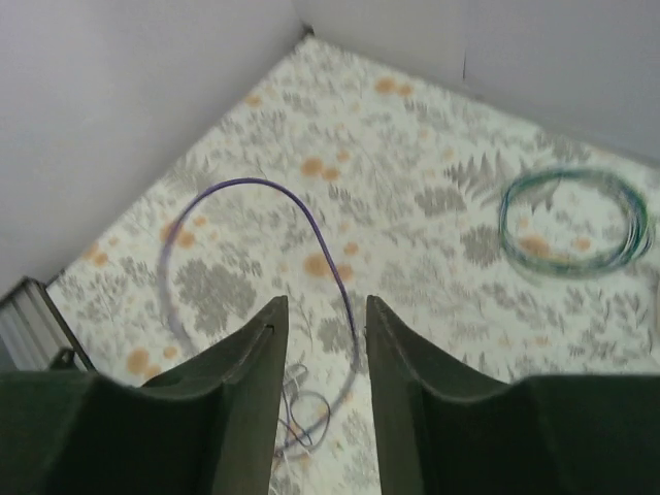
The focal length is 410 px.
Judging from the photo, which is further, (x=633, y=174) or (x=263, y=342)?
(x=633, y=174)

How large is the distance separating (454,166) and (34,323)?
74.7 cm

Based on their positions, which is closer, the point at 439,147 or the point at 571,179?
the point at 571,179

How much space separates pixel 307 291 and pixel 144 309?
10.70 inches

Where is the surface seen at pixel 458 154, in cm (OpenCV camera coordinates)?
(19.4, -14.8, 61.1)

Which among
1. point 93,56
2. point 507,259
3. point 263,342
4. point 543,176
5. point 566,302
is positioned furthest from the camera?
point 93,56

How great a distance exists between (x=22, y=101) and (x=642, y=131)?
86.2cm

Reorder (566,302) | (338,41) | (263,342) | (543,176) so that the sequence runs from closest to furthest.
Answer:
1. (263,342)
2. (566,302)
3. (543,176)
4. (338,41)

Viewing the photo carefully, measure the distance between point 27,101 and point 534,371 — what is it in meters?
0.779

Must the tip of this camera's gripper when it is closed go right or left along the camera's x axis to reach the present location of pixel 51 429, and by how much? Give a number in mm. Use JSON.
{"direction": "left", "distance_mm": 20}

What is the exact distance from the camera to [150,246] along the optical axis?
69.6cm

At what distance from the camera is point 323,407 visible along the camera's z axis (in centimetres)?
49.9

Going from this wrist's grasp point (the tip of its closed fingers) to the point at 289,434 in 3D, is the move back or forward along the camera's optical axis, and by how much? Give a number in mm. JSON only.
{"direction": "forward", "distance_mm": 347}

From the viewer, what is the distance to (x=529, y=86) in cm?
58.7

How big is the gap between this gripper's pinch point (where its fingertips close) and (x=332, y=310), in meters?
0.408

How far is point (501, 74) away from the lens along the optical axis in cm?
60.7

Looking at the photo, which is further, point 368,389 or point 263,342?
point 368,389

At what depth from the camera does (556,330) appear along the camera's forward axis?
1.531 ft

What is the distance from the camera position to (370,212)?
0.606 meters

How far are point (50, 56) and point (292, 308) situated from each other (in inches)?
20.04

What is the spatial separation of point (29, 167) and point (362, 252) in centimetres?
54.5

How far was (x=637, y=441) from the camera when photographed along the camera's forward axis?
0.100 ft

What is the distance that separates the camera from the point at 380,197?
61.4 cm

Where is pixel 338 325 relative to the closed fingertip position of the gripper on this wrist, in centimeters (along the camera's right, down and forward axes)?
(1.3, 7.9, 39.2)

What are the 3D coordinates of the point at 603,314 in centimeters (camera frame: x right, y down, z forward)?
(31.5, 7.1, 46.1)

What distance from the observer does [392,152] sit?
2.116 ft

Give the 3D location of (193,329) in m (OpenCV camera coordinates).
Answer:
(-0.203, 0.115, 0.599)
